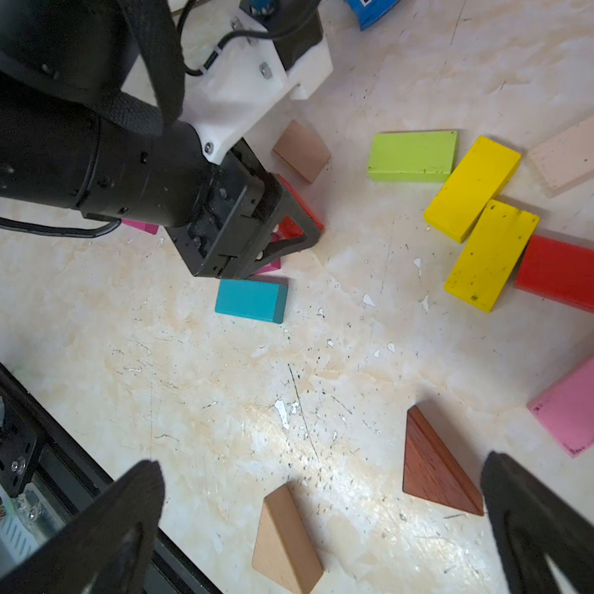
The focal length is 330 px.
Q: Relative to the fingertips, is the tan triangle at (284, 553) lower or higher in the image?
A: In the image, the tan triangle at (284, 553) appears lower than the fingertips.
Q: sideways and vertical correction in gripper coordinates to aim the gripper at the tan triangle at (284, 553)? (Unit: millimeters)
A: It's 24 millimeters left and 147 millimeters down.
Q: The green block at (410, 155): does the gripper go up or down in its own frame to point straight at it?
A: Shift up.
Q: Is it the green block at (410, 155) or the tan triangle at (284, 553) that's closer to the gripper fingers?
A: The tan triangle.
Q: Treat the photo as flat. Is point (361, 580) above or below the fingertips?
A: In the photo, point (361, 580) is below the fingertips.
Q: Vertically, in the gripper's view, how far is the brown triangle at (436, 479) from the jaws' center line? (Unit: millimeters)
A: Nudge it 83 millimeters down.
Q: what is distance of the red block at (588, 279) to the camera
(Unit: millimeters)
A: I'd say 184 millimeters.
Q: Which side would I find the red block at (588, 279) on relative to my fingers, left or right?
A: Right!
